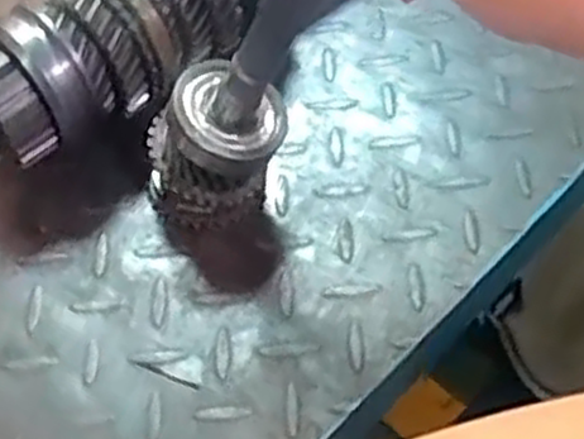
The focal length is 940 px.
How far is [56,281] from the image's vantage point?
413 millimetres

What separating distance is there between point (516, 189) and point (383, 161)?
62mm

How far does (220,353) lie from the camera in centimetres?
39.4

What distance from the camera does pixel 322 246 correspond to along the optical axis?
431mm

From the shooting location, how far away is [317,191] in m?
0.45

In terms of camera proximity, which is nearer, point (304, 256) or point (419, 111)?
point (304, 256)

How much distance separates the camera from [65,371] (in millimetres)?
388

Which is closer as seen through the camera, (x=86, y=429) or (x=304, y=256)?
(x=86, y=429)

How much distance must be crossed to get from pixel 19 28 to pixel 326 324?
0.19 m

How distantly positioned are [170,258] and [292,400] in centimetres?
8.9

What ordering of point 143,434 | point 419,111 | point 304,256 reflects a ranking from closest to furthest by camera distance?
point 143,434, point 304,256, point 419,111

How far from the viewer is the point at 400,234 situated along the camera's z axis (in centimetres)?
43.6

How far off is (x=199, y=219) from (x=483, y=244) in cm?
12.8

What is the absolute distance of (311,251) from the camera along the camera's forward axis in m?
0.43

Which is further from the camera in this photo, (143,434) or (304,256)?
(304,256)

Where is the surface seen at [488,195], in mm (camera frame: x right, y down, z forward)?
(90, -10, 449)

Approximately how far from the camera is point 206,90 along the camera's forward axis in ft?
1.34

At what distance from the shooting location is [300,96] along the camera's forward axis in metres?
0.49

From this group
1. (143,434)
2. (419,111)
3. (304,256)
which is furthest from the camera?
(419,111)

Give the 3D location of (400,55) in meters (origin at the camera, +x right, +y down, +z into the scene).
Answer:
(0.055, -0.084, 0.504)

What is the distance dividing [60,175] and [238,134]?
9.9 centimetres

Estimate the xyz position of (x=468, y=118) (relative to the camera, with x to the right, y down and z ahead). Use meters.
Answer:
(0.085, -0.049, 0.478)

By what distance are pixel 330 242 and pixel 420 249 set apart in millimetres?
40
